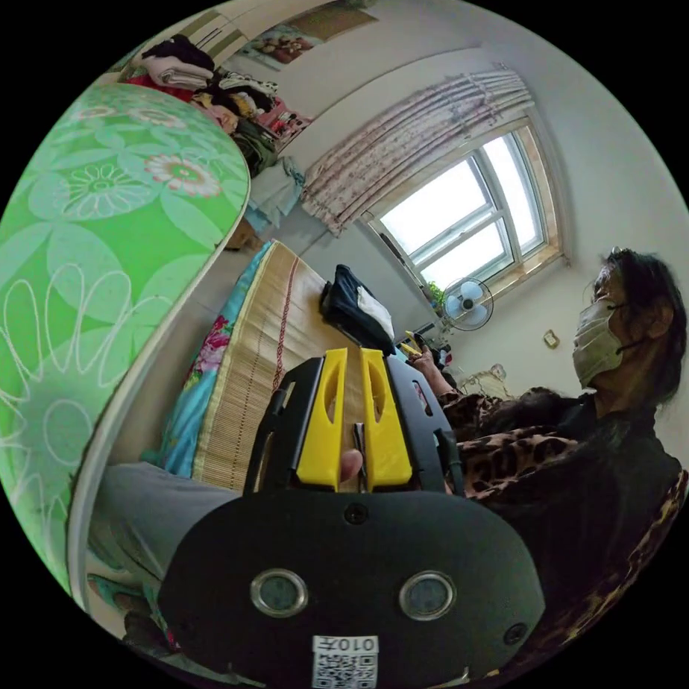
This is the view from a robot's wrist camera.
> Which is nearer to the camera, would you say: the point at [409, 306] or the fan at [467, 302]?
fan at [467, 302]
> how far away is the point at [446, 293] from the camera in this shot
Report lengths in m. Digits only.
2.11
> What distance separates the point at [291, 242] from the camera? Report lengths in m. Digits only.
1.69
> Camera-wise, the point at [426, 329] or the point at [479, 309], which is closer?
point at [479, 309]
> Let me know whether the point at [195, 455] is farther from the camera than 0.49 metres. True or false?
false
